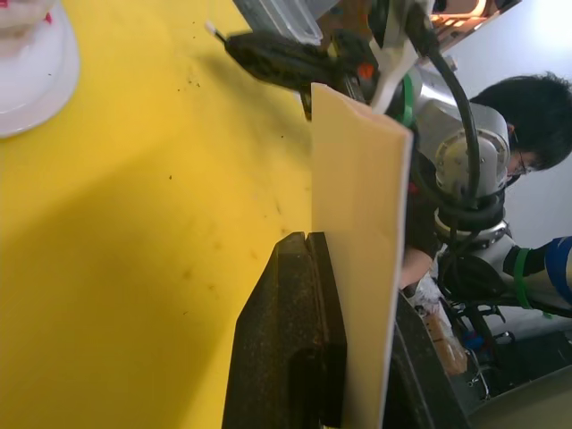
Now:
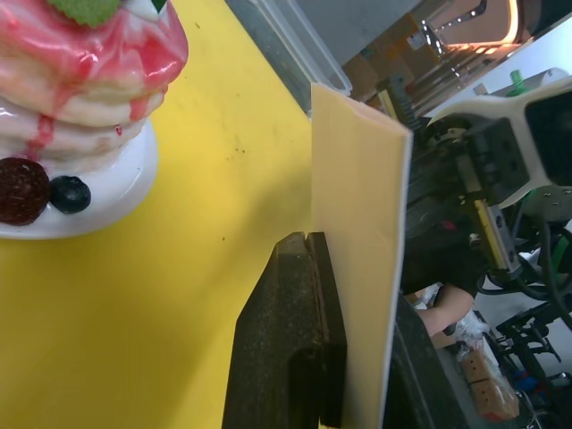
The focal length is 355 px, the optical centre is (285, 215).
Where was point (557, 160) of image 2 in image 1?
moved
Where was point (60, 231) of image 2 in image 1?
out of view
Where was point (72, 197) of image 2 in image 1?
out of view
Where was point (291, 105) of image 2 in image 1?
hidden
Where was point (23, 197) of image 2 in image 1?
moved
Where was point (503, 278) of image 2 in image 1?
moved
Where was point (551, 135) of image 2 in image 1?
moved
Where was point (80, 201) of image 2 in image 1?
out of view
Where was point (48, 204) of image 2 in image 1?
out of view
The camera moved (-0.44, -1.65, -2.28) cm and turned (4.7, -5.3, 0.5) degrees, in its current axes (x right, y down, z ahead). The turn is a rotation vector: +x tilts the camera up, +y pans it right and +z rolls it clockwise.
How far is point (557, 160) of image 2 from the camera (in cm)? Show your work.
Same point in image 1: it moved, so can't triangulate
Depth ≈ 15.5 cm
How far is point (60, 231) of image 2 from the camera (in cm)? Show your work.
Same point in image 1: out of view, so can't triangulate
Depth ≈ 11.1 cm
